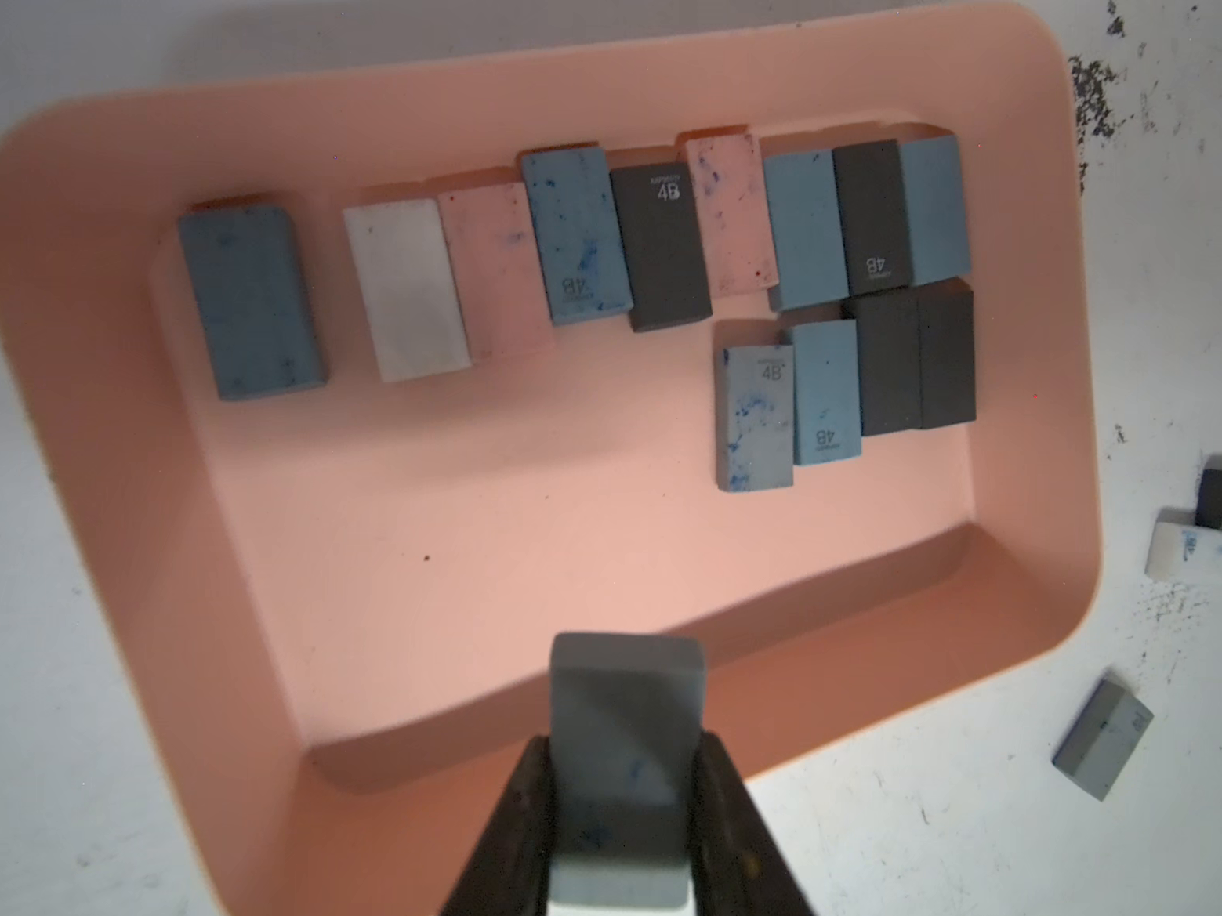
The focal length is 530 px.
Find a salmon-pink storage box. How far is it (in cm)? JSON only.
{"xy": [349, 546], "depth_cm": 15.8}
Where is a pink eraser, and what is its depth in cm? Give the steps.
Location: (725, 161)
Edges: (698, 219), (767, 208)
Size in the image = √((767 - 698)² + (219 - 208)²) = 70 px
Real size ≈ 2.3 cm
Distance = focal length · real size / size in the image = 530 · 2.3 / 70 = 17.4 cm
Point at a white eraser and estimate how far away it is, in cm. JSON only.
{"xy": [1195, 556], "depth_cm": 23.4}
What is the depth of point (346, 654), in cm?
16.1
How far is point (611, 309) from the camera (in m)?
0.158
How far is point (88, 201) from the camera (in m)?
0.115
